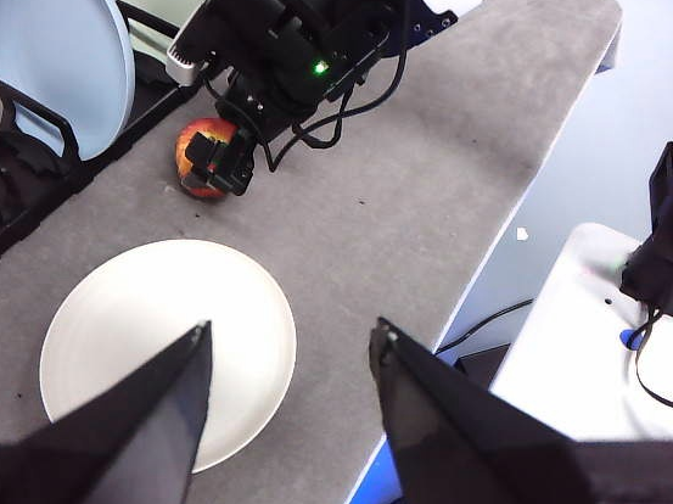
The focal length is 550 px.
The left/right gap between the gripper fingers and the apple @ [186, 143] measures ten centimetres to the left.
The apple @ [186, 143] sits fifty-two centimetres from the camera.
